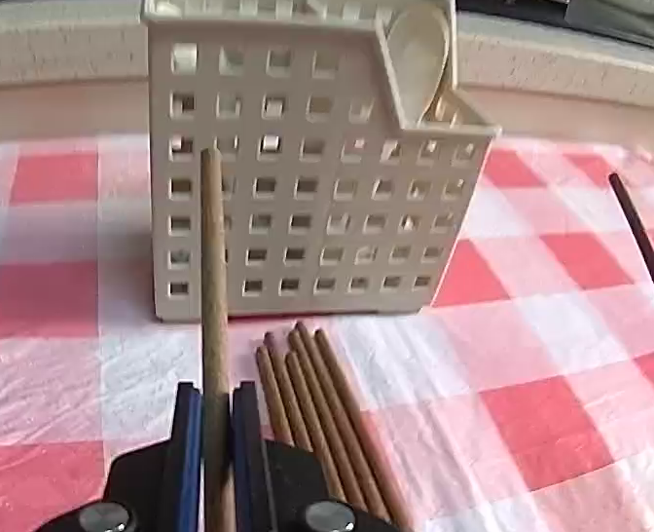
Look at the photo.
closest to lens, the spot at (637, 47) or the spot at (283, 251): spot at (283, 251)
the spot at (75, 29) → the spot at (391, 8) length (m): 0.20
the spot at (367, 531) distance from lens (m): 0.08
the spot at (445, 346) range from camera (m): 0.30
farther one between the spot at (111, 215) and the spot at (391, 8): spot at (111, 215)
the spot at (75, 29) distance from lens (m): 0.33
Euclidean distance the spot at (367, 531) to the spot at (283, 251) (m): 0.19
